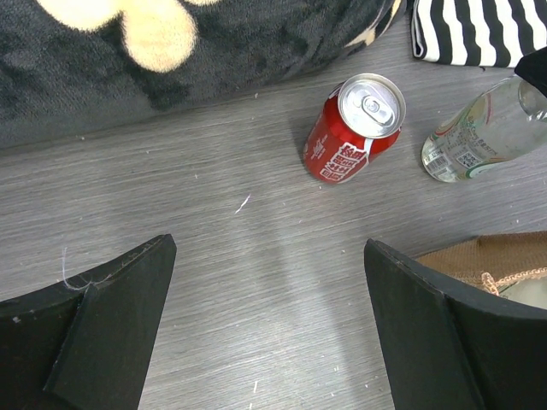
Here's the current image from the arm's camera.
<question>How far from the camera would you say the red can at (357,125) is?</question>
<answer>0.249 metres</answer>
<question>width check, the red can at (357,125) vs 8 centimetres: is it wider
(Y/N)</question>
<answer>N</answer>
